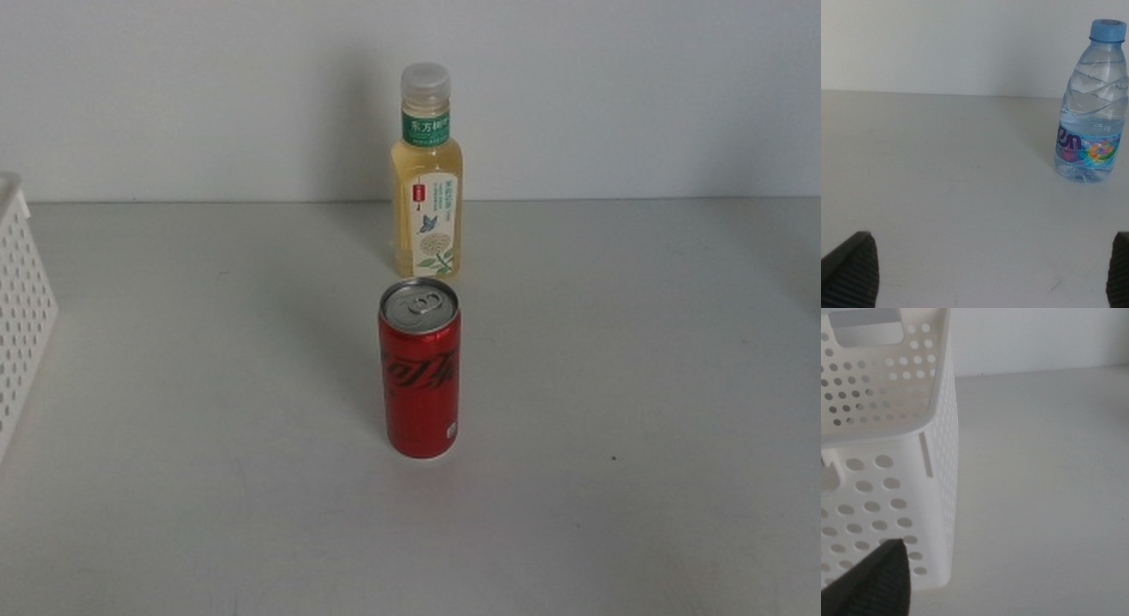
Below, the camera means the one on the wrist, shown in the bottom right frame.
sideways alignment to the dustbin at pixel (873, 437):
left: 8cm
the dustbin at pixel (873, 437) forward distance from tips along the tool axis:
8cm
